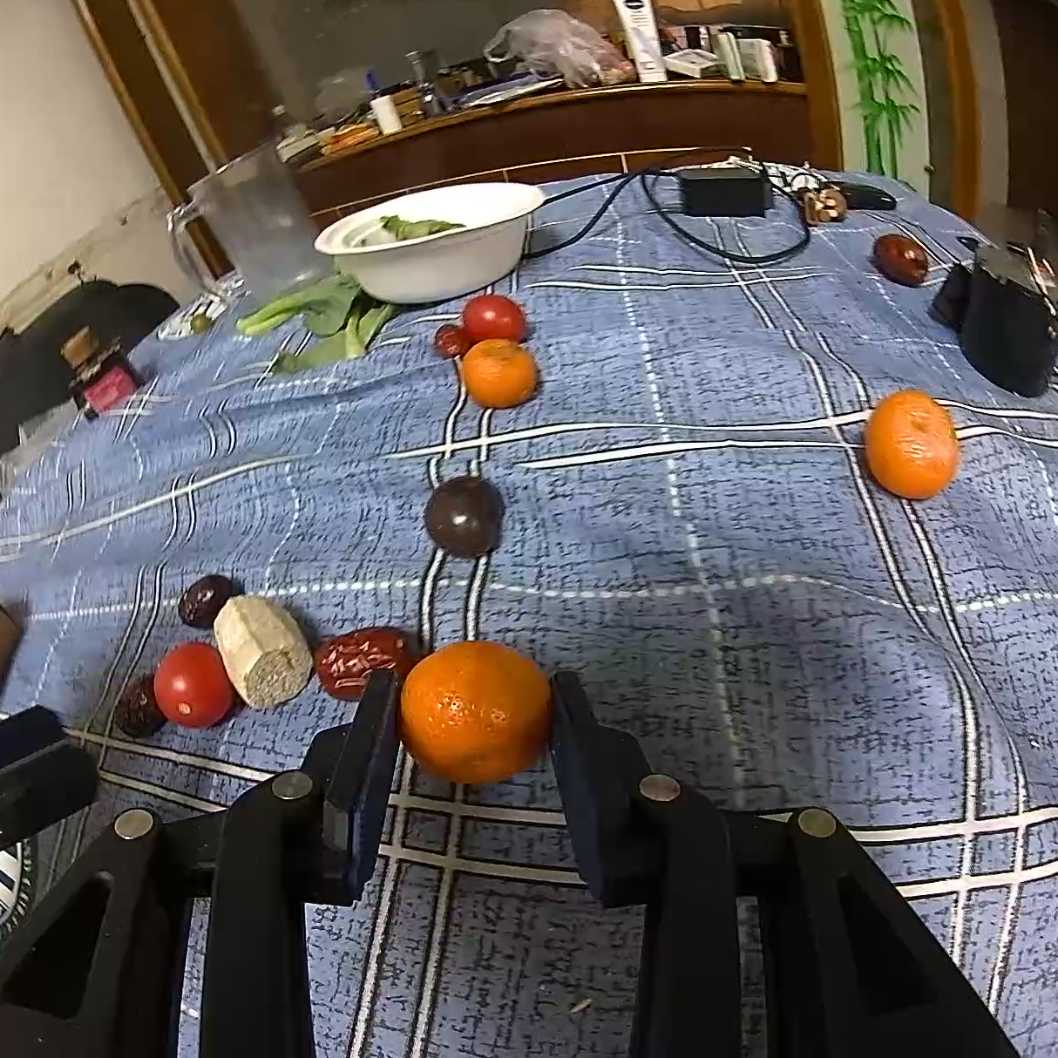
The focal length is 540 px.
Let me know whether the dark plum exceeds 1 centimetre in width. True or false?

True.

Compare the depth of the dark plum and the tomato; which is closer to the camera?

The dark plum.

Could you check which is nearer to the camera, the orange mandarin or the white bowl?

The orange mandarin.

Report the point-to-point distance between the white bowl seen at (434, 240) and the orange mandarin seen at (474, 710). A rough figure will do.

About 25 centimetres.

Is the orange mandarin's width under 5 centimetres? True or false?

True.

